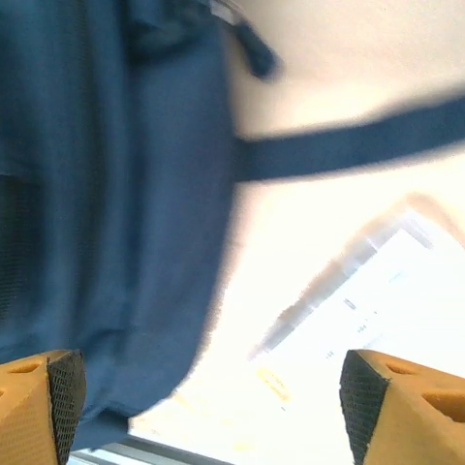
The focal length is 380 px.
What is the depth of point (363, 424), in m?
0.082
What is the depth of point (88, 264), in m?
0.155
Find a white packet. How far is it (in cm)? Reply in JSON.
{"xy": [376, 309], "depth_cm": 19.4}
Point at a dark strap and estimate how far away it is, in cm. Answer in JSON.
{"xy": [386, 137], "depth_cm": 17.3}
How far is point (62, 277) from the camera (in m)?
0.149
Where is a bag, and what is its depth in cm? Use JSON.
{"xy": [47, 194], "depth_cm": 14.4}
